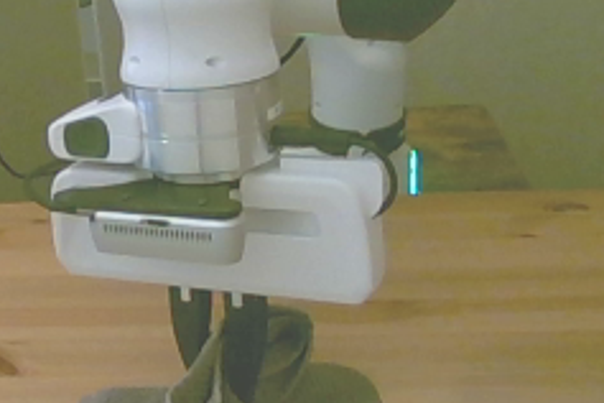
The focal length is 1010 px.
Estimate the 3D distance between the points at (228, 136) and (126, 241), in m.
0.105
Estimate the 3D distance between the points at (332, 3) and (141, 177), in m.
0.144
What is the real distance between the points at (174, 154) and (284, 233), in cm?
7.6
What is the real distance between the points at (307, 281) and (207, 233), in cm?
6.3
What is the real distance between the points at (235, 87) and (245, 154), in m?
0.036
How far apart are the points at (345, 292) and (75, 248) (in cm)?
17.0
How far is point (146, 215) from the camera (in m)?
0.589
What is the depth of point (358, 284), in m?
0.551
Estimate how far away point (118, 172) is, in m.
0.569
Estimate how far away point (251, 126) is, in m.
0.534
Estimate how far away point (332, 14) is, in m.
0.564
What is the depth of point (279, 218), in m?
0.556
